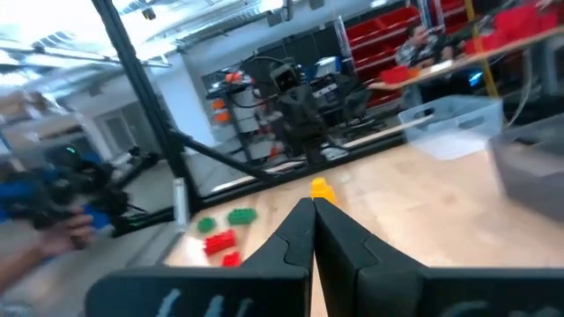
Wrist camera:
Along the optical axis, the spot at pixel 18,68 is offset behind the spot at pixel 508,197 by 3179 millimetres.
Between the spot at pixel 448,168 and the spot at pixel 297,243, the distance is 555 millimetres.
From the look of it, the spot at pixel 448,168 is 530 millimetres from the camera.
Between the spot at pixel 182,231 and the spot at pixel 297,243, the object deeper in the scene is the spot at pixel 182,231.
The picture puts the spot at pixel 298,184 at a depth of 725 millimetres.
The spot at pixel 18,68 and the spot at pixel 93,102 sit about 863 millimetres from each other.
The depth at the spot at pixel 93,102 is 4086 millimetres.
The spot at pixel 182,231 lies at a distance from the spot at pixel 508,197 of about 646 millimetres.
